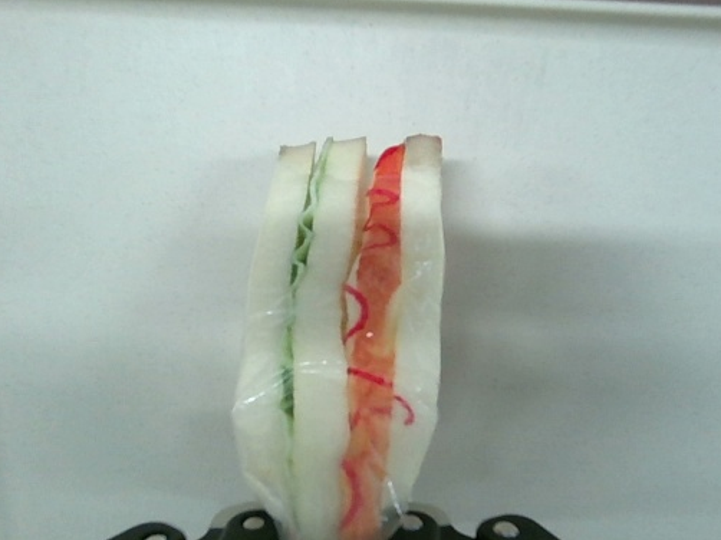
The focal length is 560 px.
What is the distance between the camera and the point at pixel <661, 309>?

21.2 cm

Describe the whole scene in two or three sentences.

A wrapped sandwich with white bread stands upright against a plain, pale grey-white background. Between the bread slices are a green leafy layer on the left and an orange-red filling with thin red strands on the right. Black gripper parts are visible along the bottom edge of the photo.

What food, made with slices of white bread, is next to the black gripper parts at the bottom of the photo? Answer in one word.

Sandwich

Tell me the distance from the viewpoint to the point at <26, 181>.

21.5 cm

